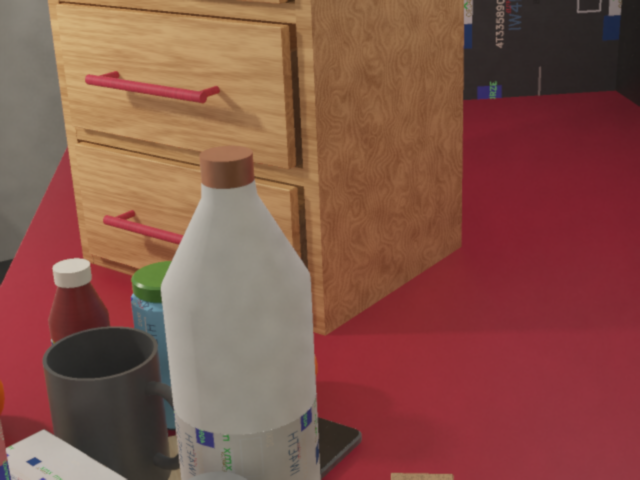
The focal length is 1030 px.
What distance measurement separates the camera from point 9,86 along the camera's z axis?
303.7 cm

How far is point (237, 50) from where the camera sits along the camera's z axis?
38.44 inches

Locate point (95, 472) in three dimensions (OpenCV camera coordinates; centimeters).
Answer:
(-15.4, 15.9, 70.9)

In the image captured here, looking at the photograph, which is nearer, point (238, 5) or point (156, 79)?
point (238, 5)

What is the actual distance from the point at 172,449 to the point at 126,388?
0.122 meters

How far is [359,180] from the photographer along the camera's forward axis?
104.0 cm

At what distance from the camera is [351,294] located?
3.509ft

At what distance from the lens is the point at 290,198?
998 mm

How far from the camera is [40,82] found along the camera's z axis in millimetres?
3078

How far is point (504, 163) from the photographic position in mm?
1536

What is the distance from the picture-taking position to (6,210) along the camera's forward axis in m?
3.148

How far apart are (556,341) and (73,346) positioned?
0.469 meters

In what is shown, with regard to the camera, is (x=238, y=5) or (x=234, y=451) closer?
(x=234, y=451)

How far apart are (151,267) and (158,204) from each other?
0.250 meters

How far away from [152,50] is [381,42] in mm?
232

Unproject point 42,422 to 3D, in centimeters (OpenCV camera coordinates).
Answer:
(-24.5, 16.1, 91.3)

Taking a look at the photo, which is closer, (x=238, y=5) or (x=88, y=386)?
(x=88, y=386)

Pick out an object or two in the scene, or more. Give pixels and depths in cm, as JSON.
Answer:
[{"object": "bottle", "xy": [240, 335], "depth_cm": 57.4}]
